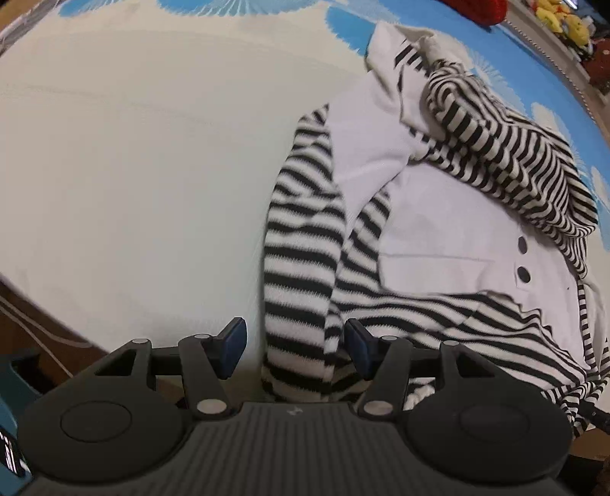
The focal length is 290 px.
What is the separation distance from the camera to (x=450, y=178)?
0.837 feet

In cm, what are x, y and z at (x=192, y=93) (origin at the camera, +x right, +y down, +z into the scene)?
(-10.3, -15.7, 23.4)

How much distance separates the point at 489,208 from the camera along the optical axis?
0.252 m

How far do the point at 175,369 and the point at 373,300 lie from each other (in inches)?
5.63

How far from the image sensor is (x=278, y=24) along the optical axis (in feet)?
0.953

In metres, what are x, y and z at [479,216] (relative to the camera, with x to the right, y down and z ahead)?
(0.185, -0.038, 0.246)

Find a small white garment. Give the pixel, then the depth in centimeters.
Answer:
[438,228], 23.3 centimeters

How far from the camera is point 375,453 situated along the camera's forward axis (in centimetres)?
4.4

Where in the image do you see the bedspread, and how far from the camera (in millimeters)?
(134,152), 206 millimeters

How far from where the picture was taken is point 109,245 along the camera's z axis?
181mm

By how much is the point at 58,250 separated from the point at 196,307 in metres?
0.133

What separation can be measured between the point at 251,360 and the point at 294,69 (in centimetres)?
28.9

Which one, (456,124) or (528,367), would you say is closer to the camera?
(528,367)

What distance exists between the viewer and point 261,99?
9.65 inches

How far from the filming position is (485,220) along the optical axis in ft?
0.807

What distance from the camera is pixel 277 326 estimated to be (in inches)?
6.15

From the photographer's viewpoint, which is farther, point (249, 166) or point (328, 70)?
point (328, 70)

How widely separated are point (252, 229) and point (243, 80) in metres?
0.167

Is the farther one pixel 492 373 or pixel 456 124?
pixel 456 124
